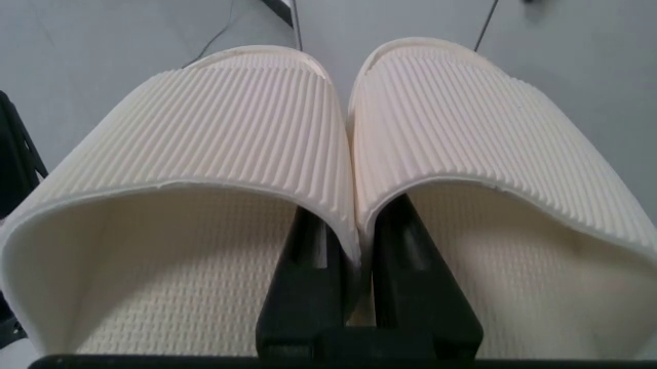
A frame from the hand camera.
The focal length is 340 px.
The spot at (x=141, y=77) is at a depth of 92.0cm.
